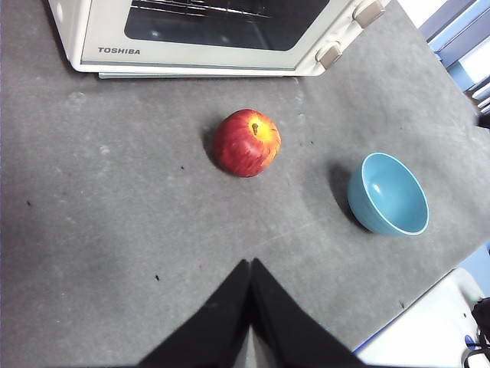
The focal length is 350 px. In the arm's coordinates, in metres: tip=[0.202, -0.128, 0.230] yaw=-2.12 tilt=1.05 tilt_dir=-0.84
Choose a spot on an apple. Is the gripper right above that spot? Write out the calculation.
Apple: at (246, 142)
Where the gripper would land: (134, 363)
Gap right in the image ≈ 0.065 m
Gap up in the image ≈ 0.204 m
Image right, in the arm's axes = (cos(yaw), sin(yaw)) = (cos(-2.12), sin(-2.12)) = (-0.522, -0.853)
Image up, in the arm's axes = (-sin(yaw), cos(yaw)) = (0.853, -0.522)
Move = gap right × image right + gap up × image up = 0.065 × (-0.522, -0.853) + 0.204 × (0.853, -0.522) = (0.140, -0.162) m
Target = tip + move = (0.202, -0.128) + (0.140, -0.162) = (0.342, -0.290) m
Distance to move = √(0.140² + (-0.162)²) = 0.214 m
Lined up (within 0.02 m)? 0.214 ≥ 0.02, so no
